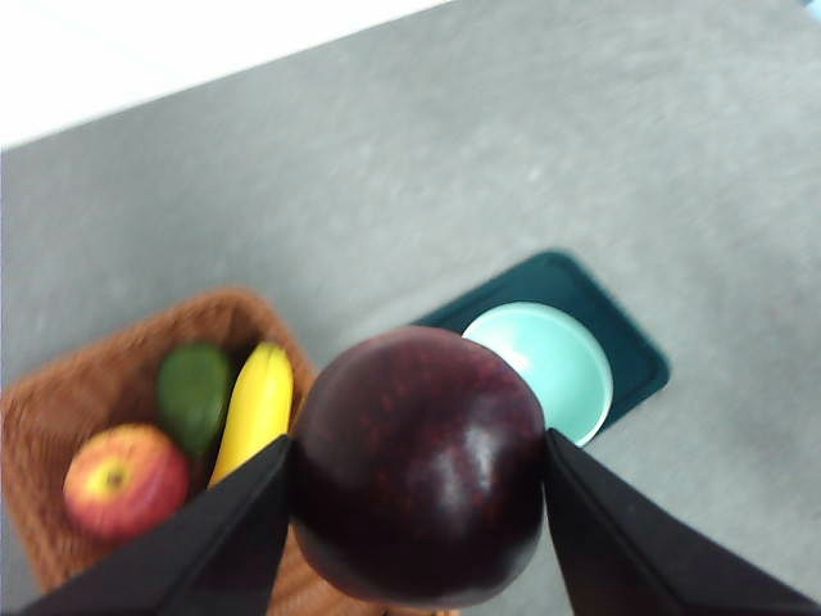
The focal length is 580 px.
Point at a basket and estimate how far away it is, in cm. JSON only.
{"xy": [98, 388], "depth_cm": 41.2}
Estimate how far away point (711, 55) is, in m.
0.743
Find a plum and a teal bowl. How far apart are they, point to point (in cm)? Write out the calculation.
Plum: pixel (417, 507), depth ≈ 10.0 cm
Teal bowl: pixel (548, 347), depth ≈ 48.4 cm
Difference across the image ≈ 10.7 cm
Depth difference = 48.4 - 10.0 = 38.4 cm
Distance = √(difference across the image² + depth difference²) = √(10.7² + 38.4²) = 39.9 cm
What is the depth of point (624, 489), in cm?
9.5
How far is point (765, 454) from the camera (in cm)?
49.2
